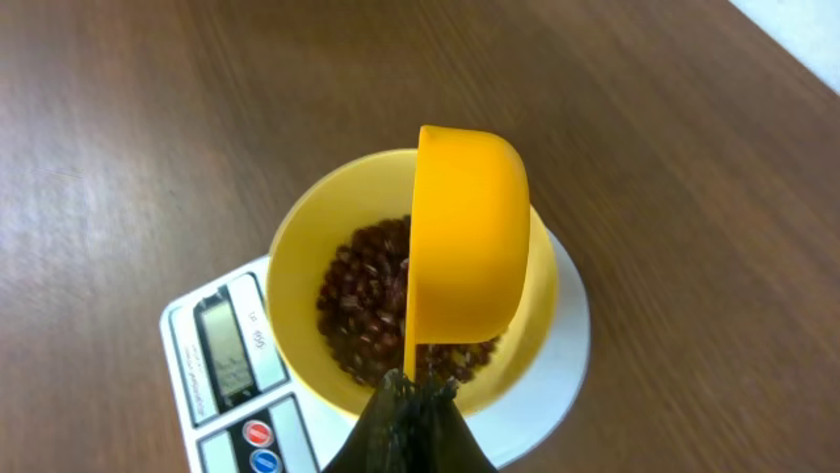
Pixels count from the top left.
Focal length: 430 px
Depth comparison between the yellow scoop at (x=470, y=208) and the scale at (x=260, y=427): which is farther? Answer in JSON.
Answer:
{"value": "scale"}
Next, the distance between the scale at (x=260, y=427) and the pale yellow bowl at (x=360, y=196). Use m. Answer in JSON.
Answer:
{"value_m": 0.126}
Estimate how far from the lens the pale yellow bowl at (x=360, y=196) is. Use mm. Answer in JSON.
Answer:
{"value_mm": 212}
